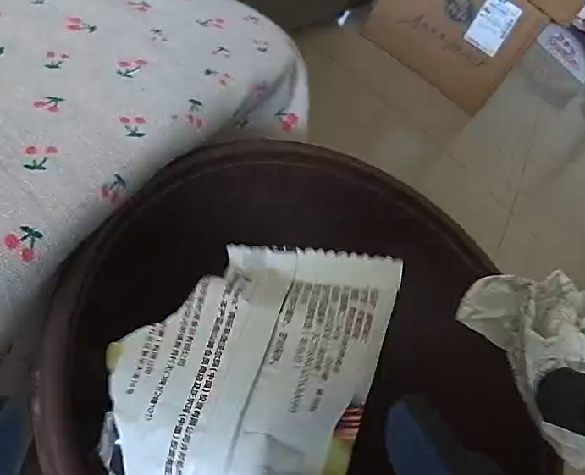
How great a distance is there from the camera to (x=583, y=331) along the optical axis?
162 mm

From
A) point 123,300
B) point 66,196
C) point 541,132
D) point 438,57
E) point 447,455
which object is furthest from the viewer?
point 541,132

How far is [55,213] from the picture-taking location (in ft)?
0.489

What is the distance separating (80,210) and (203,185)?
9.0 cm

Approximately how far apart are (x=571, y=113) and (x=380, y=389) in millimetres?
1793

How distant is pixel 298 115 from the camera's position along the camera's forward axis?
314 millimetres

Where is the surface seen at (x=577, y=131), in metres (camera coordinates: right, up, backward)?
(1.034, 0.379, -1.638)

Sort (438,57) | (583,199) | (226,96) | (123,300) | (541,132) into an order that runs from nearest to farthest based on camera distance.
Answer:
(123,300) < (226,96) < (438,57) < (583,199) < (541,132)

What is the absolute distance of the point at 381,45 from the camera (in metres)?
1.150

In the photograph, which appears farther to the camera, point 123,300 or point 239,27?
point 239,27

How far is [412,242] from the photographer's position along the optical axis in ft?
1.012

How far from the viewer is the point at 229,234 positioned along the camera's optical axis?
0.285 meters

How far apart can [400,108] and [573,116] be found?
1137 mm

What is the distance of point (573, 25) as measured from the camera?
80.49 inches

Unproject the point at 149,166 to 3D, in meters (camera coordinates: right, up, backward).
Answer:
(-0.052, 0.027, -0.186)

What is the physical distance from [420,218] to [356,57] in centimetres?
83.6

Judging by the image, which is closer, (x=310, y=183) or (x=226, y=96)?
(x=226, y=96)

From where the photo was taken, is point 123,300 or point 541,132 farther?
point 541,132

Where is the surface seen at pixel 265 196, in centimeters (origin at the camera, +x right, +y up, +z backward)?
(-1.4, 2.2, -27.9)

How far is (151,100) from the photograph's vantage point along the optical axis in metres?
0.201

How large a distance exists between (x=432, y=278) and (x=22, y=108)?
246mm

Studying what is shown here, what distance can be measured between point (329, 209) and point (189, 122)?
0.385ft

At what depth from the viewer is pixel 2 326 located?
0.442ft
